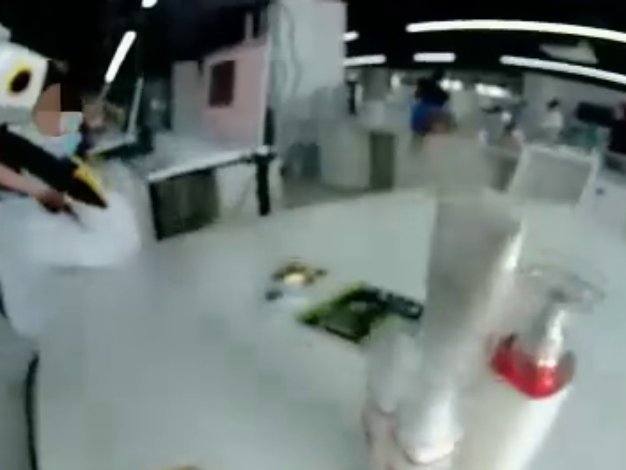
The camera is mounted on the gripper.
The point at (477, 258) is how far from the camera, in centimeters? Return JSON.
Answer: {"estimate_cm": 16}
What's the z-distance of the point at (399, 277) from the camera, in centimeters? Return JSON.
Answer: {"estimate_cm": 51}
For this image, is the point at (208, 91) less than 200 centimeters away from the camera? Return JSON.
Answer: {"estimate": true}
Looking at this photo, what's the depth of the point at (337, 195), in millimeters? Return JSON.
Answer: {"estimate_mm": 3691}
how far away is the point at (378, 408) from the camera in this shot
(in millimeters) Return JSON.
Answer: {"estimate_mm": 184}
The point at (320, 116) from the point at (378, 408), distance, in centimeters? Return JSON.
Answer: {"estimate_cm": 441}
